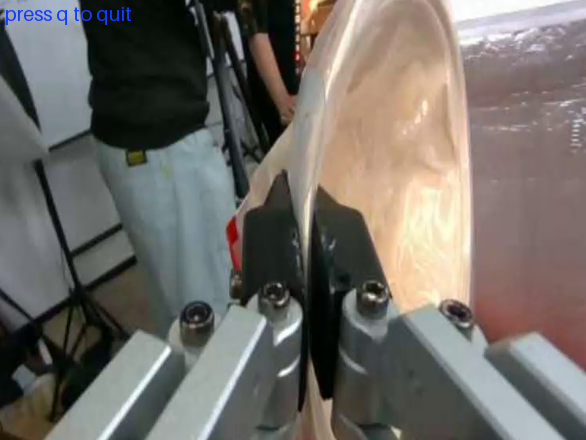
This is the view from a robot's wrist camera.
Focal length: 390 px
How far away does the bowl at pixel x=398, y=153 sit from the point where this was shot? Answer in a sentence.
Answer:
The bowl at pixel x=398, y=153 sits about 198 mm away.
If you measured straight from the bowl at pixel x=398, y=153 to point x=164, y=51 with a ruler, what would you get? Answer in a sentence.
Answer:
It's about 809 mm.
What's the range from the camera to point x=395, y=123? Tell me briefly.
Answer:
Looks like 194 mm.
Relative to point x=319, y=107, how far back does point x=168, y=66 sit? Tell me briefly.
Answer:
Close to 753 mm.
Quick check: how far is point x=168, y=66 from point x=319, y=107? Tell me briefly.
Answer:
Somewhere around 847 mm.
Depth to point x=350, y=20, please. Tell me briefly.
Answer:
Roughly 133 mm from the viewpoint.
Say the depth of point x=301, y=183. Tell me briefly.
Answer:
Maybe 125 mm.
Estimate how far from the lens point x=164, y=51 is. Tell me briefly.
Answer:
873 mm or so.
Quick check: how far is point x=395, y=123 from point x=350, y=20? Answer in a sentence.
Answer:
They're about 70 mm apart.
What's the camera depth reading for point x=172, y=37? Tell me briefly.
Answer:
Around 877 mm.
